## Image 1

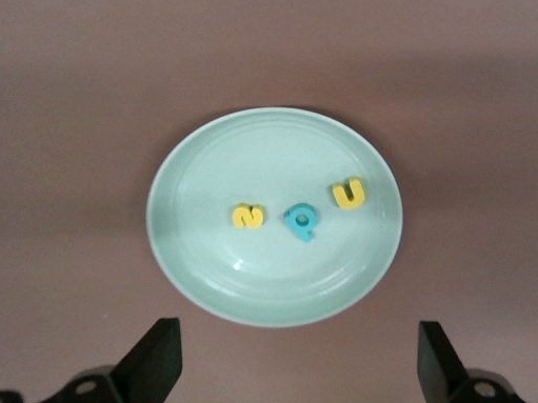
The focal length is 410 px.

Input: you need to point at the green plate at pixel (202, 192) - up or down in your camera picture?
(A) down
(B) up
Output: B
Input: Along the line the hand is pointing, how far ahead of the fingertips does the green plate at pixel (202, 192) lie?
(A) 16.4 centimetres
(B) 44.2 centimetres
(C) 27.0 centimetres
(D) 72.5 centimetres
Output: A
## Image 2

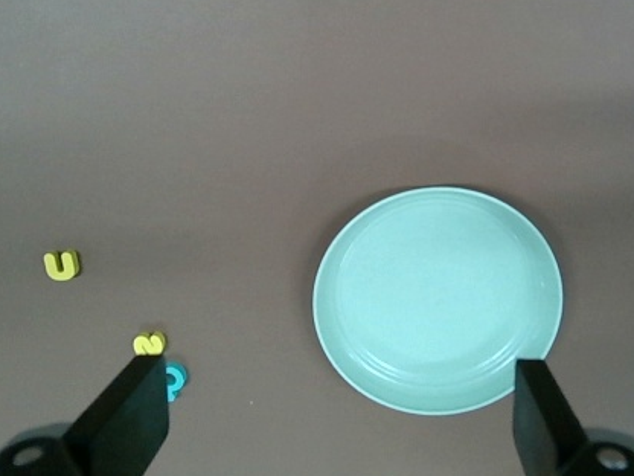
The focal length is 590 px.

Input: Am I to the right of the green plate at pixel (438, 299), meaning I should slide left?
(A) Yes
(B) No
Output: B
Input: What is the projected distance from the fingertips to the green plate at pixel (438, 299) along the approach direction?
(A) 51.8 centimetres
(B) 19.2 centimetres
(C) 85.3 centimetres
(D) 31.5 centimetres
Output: D
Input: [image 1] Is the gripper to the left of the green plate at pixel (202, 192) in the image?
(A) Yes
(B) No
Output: B
